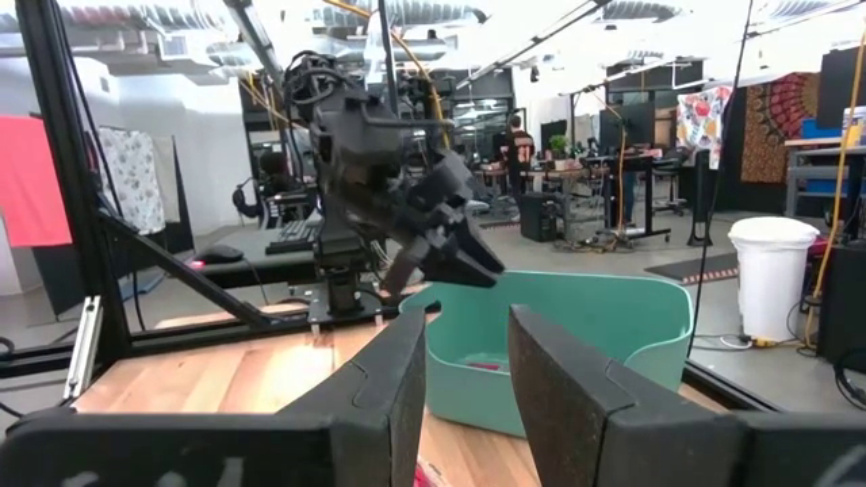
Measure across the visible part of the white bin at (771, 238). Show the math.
Real span ≈ 63.3 cm
Opposite edges: (748, 333), (777, 218)
Span in pixels = √((777 - 748)² + (333 - 218)²) = 119 px
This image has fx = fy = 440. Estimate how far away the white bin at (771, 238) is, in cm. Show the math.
Depth = focal length · real span / span in pixels = 440 · 63.3 / 119 = 234.1 cm
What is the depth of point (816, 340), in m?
2.08
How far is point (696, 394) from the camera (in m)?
0.45
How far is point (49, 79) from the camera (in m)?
0.58
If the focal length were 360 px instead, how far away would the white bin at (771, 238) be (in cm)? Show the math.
Depth = focal length · real span / span in pixels = 360 · 63.3 / 119 = 191.5 cm
